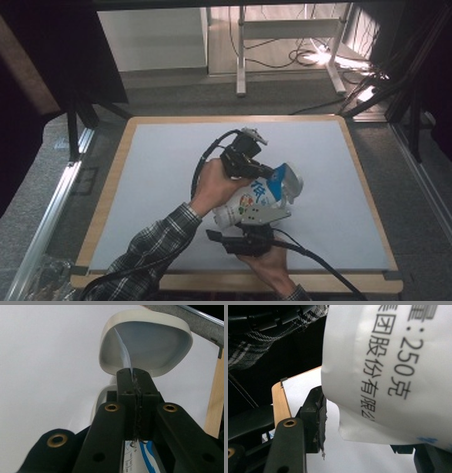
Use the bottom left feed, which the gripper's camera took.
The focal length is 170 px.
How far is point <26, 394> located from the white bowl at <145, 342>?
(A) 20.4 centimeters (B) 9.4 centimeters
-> (A)
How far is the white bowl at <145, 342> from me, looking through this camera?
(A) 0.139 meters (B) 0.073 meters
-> (A)
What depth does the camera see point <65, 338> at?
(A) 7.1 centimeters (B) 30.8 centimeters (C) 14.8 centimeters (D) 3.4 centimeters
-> (B)
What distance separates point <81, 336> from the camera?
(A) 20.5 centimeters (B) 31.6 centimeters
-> (B)
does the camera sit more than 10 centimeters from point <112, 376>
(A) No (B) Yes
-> (B)
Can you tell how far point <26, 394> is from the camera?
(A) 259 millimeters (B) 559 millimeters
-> (A)
